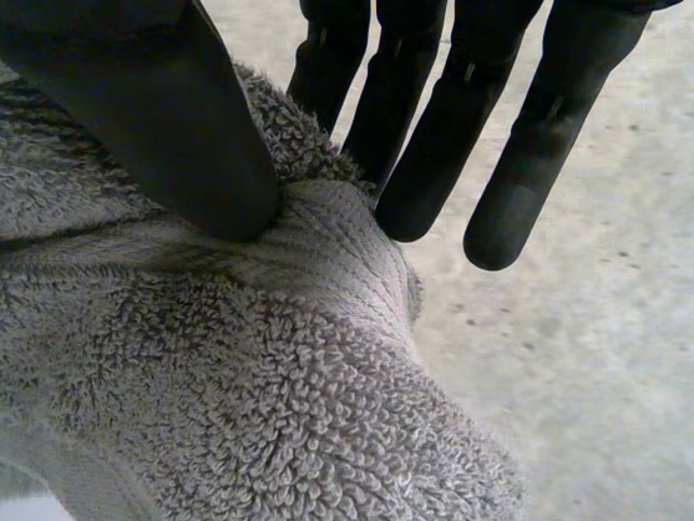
Operator: How far away does the spot at pixel 628,475 sit from the point where this was shot?
1: 60.2 centimeters 2: 106.7 centimeters
Robot: 1
Operator: Is the spot at pixel 672,67 more distant from the camera than 20 centimeters?
1: Yes 2: No
Robot: 1
Operator: How far into the scene is the spot at pixel 499,415, counting from the camera?
1: 227.6 centimeters 2: 115.4 centimeters 3: 58.5 centimeters
Robot: 3
Operator: What's the depth of the spot at pixel 548,257 in this frame?
1: 84.2 centimeters 2: 53.5 centimeters
Robot: 2
Operator: Work out how far the spot at pixel 581,312 is from the camera's viewpoint.
1: 102.0 centimeters 2: 55.0 centimeters
Robot: 2
Operator: Give me the depth of the spot at pixel 547,6.
1: 95.7 centimeters 2: 47.3 centimeters
Robot: 2
